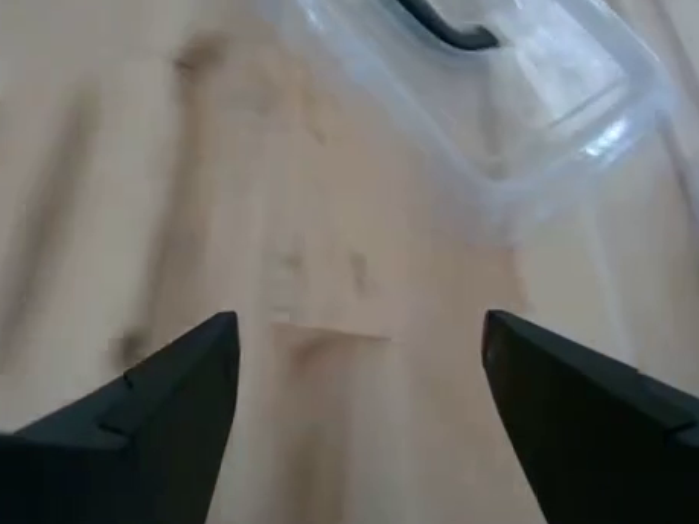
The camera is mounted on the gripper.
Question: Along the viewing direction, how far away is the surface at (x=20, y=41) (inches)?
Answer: 5.8

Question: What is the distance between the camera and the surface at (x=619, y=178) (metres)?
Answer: 0.246

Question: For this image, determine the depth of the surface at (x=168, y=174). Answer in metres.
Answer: 0.150

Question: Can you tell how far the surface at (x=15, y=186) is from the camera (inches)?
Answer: 5.1

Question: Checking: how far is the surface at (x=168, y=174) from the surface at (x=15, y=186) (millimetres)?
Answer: 41

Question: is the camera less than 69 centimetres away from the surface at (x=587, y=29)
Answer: yes

